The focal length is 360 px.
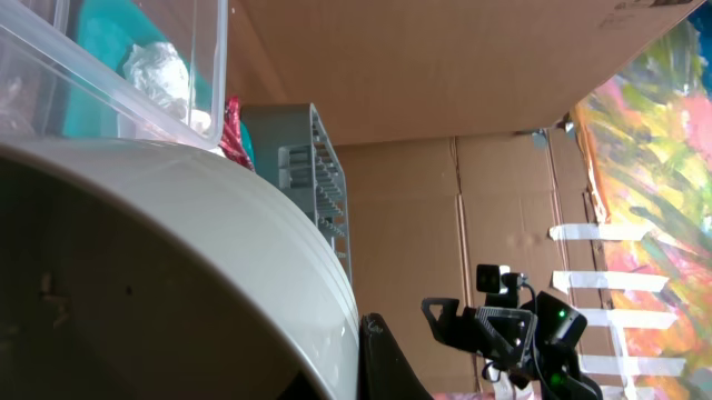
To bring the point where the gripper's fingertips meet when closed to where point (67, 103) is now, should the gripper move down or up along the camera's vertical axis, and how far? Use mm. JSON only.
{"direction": "up", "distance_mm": 67}

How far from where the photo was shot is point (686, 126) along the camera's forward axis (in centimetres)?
117.5

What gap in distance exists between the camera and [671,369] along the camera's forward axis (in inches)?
41.37

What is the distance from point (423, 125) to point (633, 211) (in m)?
0.735

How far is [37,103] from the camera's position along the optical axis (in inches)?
4.81

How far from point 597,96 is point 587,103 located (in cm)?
4.5

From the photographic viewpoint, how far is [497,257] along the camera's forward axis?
1.133 meters

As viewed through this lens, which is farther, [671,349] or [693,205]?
[693,205]

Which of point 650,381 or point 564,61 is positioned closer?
point 564,61

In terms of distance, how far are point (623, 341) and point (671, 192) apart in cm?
49.8

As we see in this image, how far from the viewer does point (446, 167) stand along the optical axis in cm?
119.1

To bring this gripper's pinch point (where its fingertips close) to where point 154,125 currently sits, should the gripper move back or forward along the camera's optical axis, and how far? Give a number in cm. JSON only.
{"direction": "forward", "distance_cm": 4.7}

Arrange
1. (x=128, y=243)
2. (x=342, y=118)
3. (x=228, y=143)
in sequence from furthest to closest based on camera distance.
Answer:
1. (x=342, y=118)
2. (x=228, y=143)
3. (x=128, y=243)

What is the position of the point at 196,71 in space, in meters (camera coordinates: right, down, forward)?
(-0.084, -0.068, 0.189)

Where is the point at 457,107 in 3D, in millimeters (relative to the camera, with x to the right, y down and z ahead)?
(267, -249, 957)

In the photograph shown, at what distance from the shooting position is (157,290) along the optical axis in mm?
112

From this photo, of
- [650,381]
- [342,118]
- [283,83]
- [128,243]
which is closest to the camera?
[128,243]

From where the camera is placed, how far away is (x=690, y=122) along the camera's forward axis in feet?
3.861

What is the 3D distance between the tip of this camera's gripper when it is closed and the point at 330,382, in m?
0.038

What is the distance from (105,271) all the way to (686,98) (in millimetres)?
1638

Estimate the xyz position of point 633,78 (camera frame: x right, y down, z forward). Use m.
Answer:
(0.934, -0.415, 1.207)

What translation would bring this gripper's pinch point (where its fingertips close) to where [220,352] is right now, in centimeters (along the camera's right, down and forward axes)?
(-4.1, 1.3, 1.5)

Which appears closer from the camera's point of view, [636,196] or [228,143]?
[228,143]

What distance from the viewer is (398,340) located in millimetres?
1088

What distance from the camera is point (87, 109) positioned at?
0.422 ft

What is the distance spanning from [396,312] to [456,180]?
0.463 metres

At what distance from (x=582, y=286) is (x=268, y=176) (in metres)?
1.056
